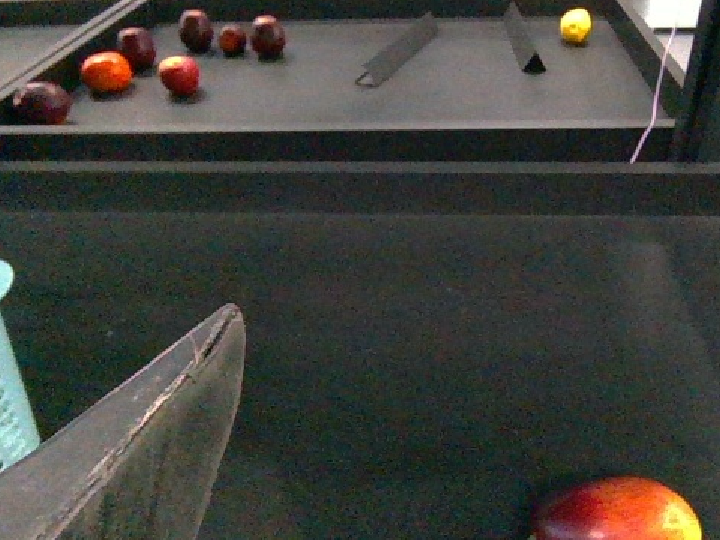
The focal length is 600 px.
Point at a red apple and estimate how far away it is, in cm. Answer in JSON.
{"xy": [614, 513], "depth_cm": 39.7}
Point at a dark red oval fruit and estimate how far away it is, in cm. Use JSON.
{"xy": [41, 101], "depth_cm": 94.5}
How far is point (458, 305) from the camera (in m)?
0.641
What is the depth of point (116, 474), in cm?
6.5
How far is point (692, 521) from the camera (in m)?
0.400
